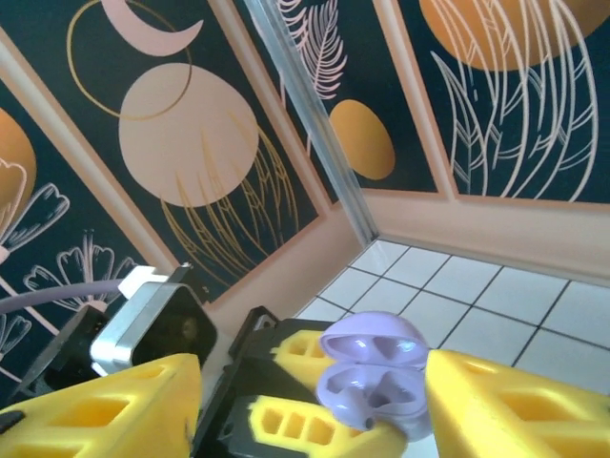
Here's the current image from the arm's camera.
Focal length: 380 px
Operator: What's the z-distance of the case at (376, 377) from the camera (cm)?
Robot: About 15.2 cm.
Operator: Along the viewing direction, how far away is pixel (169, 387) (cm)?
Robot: About 7.5 cm from the camera.
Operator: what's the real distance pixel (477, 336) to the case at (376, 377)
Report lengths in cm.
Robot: Approximately 45.7 cm.
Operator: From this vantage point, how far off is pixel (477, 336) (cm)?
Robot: Roughly 54.1 cm from the viewpoint.
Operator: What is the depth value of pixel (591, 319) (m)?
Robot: Estimated at 0.483 m.
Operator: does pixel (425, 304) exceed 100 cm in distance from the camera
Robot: No
